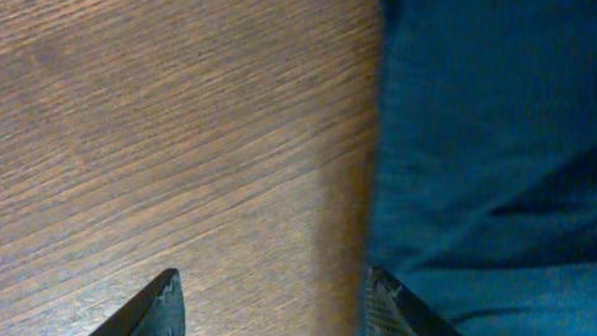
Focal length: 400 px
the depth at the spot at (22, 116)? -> 6.1 in
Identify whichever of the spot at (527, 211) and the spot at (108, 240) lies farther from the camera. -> The spot at (527, 211)
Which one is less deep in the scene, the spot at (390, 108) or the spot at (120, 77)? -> The spot at (120, 77)
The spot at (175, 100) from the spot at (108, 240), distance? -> 2.7 in
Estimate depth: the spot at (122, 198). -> 6.8 in
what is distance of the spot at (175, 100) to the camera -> 6.6 in
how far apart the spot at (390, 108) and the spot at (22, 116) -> 6.3 in
